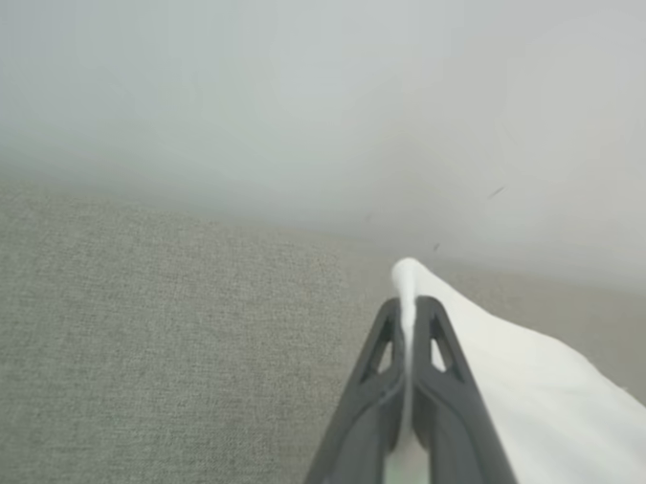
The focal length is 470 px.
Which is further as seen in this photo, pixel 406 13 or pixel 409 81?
pixel 409 81

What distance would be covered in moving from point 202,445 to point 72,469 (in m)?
0.044

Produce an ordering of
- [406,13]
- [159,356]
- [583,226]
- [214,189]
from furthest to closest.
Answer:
1. [583,226]
2. [214,189]
3. [406,13]
4. [159,356]

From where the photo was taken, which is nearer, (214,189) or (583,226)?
(214,189)

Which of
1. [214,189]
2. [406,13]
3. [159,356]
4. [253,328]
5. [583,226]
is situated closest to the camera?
[159,356]

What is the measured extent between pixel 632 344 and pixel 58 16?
19.70 inches

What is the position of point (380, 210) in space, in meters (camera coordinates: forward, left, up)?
(0.476, -0.058, 0.031)

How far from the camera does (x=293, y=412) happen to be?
20.7 cm

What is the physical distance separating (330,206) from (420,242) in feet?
0.375

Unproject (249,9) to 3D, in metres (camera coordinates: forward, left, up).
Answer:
(0.347, 0.048, 0.158)

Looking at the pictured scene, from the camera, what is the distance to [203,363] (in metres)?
0.215

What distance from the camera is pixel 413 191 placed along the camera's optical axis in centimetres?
46.6

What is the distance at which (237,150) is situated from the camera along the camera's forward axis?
0.417 m

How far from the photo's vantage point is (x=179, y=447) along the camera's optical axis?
0.182 meters

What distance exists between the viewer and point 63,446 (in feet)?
0.568

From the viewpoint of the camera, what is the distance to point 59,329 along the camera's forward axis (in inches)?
8.27

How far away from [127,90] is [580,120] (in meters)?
0.390

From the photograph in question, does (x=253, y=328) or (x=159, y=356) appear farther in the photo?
(x=253, y=328)

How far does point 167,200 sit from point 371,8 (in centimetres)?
23.4

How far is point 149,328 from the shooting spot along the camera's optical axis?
223 millimetres

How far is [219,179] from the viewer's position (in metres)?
0.434

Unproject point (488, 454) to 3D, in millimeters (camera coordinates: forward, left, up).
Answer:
(61, -23, -31)

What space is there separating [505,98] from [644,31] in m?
0.131
